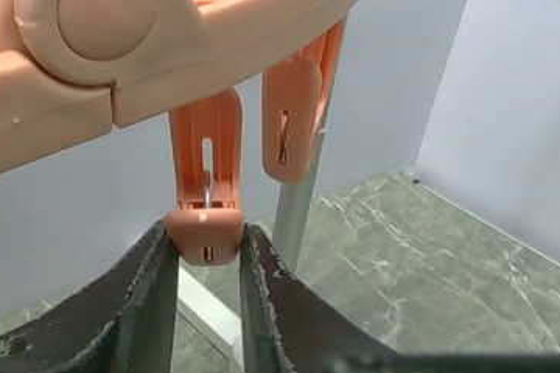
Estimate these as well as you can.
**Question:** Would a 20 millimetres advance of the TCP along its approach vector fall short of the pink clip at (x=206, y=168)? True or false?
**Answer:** false

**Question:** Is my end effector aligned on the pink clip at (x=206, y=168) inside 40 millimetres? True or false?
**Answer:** true

